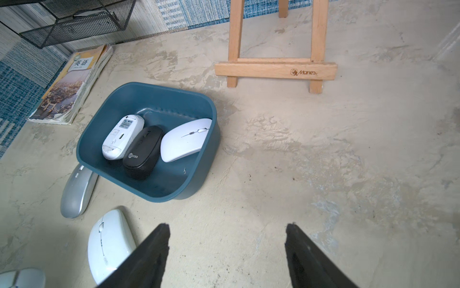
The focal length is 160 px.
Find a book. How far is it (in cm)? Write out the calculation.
Position in the image: (56, 108)
Opposite edges: (47, 123), (99, 46)
Size in the image = √((99 − 47)² + (123 − 46)²) = 93 px
Physical size ≈ 27.2 cm
Distance = focal length × physical size ÷ size in the image = 160 × 27.2 ÷ 93 = 46.8 cm
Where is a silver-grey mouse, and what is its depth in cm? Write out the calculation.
Position in the image: (80, 184)
Opposite edges: (64, 187), (90, 197)
Size in the image = √((90 − 64)² + (197 − 187)²) = 28 px
Physical size ≈ 5.4 cm
Distance = focal length × physical size ÷ size in the image = 160 × 5.4 ÷ 28 = 30.9 cm
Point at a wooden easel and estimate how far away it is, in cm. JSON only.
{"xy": [310, 69], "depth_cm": 23.9}
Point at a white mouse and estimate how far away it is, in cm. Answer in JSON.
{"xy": [182, 141], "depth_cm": 28.0}
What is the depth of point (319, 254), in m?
0.070
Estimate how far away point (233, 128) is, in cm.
30.0
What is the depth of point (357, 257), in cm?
18.7
